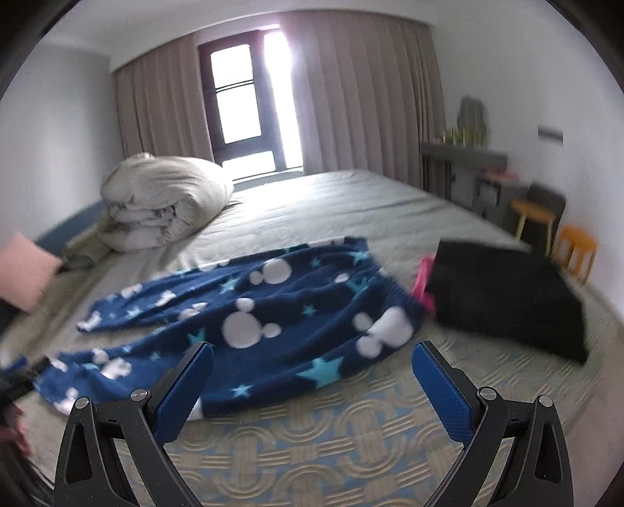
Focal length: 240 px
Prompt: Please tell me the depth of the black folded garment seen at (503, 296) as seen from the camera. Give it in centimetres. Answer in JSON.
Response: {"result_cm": 26.4}

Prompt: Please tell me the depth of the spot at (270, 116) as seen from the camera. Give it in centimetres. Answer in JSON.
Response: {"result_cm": 208.1}

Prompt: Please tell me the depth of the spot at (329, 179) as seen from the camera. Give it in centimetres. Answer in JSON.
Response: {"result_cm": 137.5}

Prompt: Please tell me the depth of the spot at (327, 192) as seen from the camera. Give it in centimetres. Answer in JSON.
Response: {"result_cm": 109.9}

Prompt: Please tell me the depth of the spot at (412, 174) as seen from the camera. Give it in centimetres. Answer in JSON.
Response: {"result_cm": 244.1}

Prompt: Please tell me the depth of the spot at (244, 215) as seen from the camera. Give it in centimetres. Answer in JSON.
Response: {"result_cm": 98.6}

